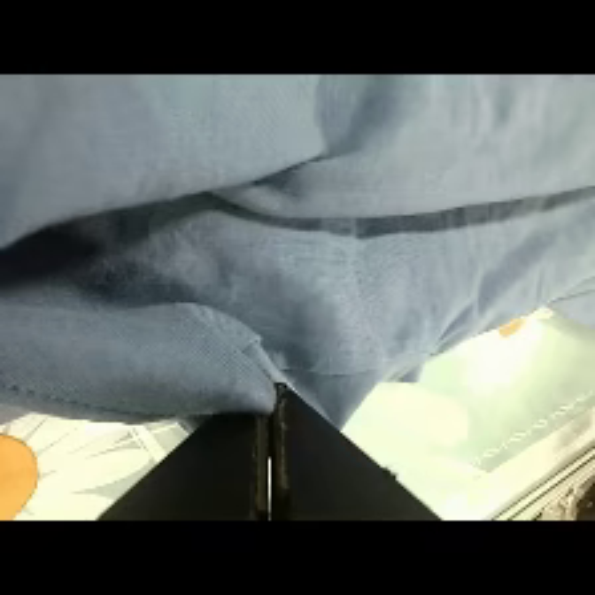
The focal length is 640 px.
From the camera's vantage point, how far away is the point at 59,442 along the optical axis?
0.207 m

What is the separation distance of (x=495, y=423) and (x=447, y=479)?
0.053m

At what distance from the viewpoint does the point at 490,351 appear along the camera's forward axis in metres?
0.385

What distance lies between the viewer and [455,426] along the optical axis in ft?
1.274

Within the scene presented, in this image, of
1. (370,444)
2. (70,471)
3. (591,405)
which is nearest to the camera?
(70,471)

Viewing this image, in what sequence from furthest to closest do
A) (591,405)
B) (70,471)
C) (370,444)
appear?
(591,405)
(370,444)
(70,471)

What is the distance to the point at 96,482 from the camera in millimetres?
221

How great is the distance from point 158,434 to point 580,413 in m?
0.422

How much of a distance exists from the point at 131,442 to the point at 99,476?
1.6 cm

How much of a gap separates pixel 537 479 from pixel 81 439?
0.421m

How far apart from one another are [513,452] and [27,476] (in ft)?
1.197

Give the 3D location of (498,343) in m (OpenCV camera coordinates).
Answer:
(0.134, 0.022, 0.388)

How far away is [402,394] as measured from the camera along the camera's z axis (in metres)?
0.335

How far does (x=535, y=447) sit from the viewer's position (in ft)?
1.601

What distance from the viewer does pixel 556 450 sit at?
523 millimetres

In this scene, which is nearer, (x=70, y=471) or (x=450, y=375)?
(x=70, y=471)

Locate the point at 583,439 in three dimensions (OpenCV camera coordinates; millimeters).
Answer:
(267, 115, 558)

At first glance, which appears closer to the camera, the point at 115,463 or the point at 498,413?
the point at 115,463

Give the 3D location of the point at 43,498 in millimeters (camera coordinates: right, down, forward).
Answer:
(-77, 63, 210)

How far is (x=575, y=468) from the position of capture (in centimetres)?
56.1

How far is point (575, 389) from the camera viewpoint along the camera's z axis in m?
0.502

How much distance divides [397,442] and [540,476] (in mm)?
233
